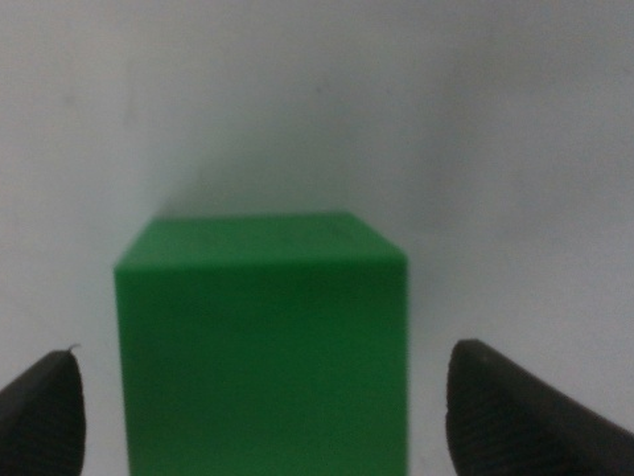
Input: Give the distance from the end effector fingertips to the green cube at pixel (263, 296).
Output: 23 mm
